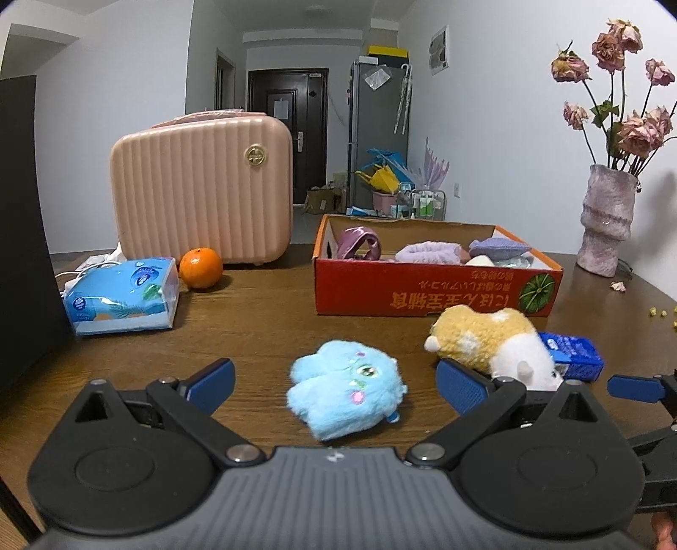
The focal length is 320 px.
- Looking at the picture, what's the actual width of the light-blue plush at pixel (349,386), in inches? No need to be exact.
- 3 inches.
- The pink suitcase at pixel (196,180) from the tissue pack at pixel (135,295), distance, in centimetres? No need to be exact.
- 21 centimetres.
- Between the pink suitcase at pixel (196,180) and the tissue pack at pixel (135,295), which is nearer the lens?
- The tissue pack.
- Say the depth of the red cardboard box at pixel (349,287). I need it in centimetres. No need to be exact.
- 35 centimetres.
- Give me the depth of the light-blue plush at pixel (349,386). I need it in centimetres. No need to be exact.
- 21 centimetres.
